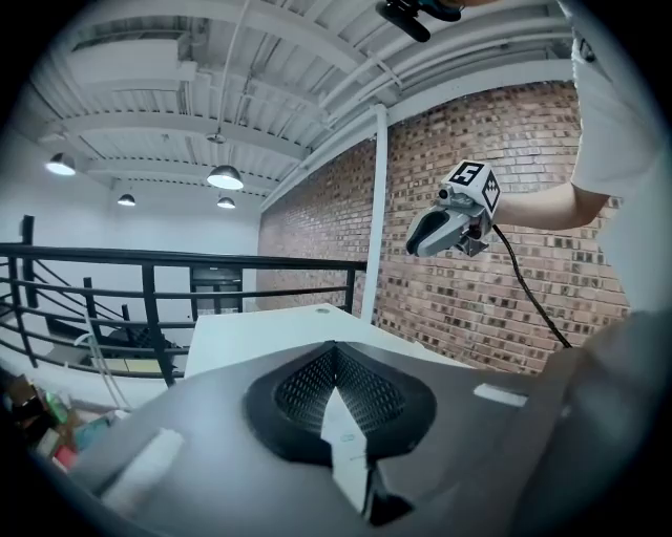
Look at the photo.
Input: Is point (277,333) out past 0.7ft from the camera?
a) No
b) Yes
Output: b
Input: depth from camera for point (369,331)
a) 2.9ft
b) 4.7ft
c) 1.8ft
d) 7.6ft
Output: c
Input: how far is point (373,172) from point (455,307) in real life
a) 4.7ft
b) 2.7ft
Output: a
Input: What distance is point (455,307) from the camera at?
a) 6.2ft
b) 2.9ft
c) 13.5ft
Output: b
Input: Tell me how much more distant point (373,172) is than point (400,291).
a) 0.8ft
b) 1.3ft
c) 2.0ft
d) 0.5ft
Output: a
